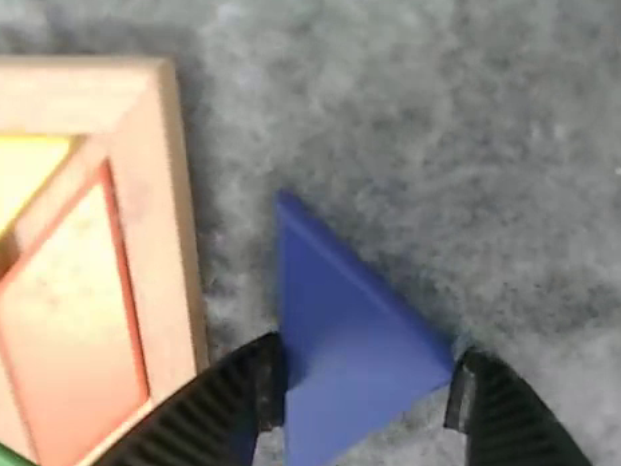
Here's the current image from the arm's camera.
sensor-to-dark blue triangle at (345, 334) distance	11.0 cm
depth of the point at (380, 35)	9.8 cm
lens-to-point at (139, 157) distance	9.7 cm
